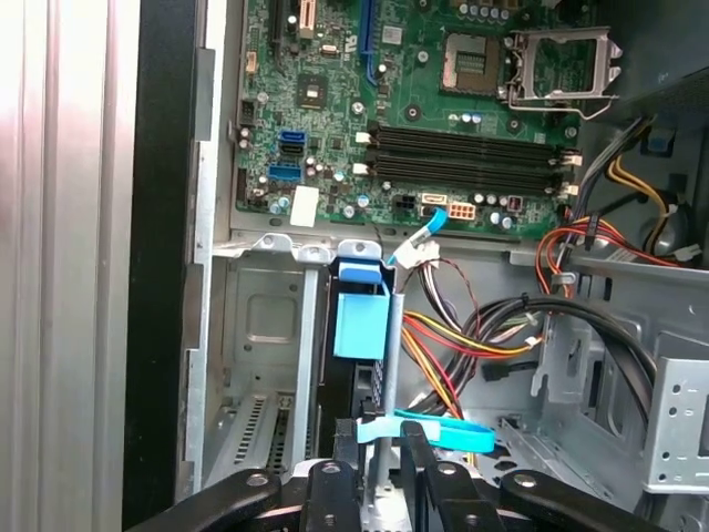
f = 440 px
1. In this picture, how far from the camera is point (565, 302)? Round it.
Estimated at 0.27 m.
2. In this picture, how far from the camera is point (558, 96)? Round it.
Estimated at 0.30 m.
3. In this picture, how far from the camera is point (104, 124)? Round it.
Estimated at 0.31 m.
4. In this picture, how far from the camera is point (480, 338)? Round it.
Estimated at 0.29 m.
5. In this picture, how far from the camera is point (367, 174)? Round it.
Estimated at 0.31 m.
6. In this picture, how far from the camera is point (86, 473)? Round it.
Estimated at 0.34 m.
